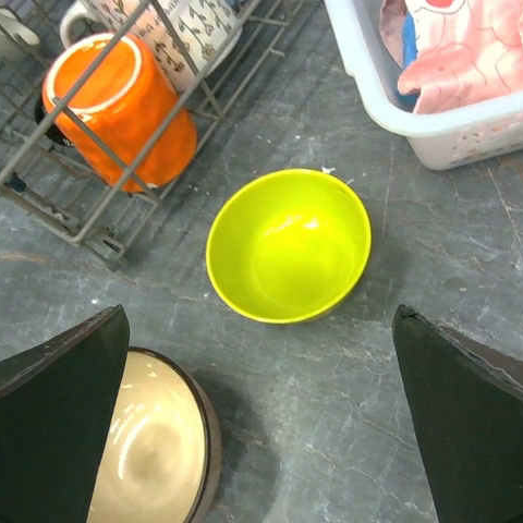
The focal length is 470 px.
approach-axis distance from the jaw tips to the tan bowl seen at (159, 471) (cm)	1.1
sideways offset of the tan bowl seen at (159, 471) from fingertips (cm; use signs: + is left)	+7.0
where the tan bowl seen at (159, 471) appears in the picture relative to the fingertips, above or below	below
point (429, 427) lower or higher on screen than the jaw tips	lower
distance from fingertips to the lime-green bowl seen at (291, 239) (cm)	21.7
